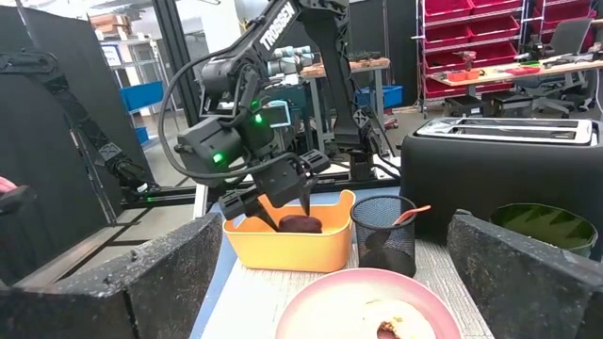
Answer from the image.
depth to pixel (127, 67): 3.6 m
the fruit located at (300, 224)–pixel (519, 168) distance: 0.3 m
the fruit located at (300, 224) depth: 0.5 m
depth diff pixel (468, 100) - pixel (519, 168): 2.4 m
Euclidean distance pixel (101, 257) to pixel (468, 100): 3.3 m
